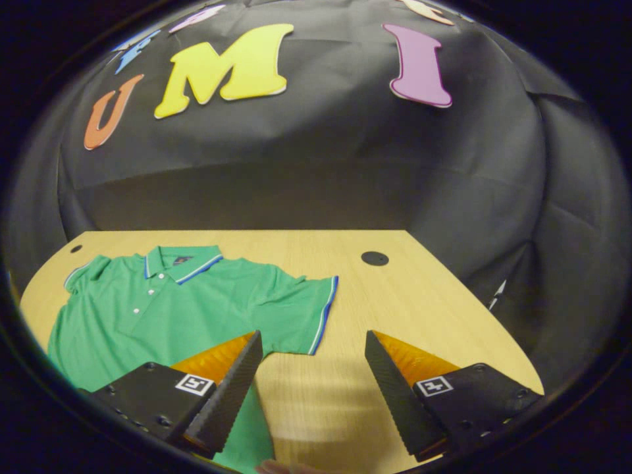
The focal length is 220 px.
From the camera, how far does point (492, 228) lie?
41.5 cm

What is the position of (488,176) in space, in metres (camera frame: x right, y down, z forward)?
(0.434, -0.177, 0.375)

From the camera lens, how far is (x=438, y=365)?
7.9 centimetres

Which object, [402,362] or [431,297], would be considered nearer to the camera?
[402,362]

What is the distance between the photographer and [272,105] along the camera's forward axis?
353mm

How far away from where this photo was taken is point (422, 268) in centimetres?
35.8

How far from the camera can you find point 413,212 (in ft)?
1.608

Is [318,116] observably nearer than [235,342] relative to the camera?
No

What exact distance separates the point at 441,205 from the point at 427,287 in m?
0.269

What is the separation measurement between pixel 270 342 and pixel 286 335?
0.022m

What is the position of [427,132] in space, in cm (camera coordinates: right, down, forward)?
(24.8, -26.7, 36.8)

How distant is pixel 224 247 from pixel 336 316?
295 mm

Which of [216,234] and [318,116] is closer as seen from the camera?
[318,116]

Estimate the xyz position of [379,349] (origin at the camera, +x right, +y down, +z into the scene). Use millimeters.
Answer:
(41, 82, 113)

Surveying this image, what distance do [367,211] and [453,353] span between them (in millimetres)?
393

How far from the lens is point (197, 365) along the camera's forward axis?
82mm

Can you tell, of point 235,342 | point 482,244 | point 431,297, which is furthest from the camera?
point 482,244

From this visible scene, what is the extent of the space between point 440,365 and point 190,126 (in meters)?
0.587

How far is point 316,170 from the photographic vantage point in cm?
43.0

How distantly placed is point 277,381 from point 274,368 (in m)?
0.017

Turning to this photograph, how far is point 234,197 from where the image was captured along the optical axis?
453 mm

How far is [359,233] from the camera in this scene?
1.660ft

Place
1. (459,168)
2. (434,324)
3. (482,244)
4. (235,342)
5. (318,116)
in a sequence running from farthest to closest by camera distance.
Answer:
(482,244) → (459,168) → (318,116) → (434,324) → (235,342)
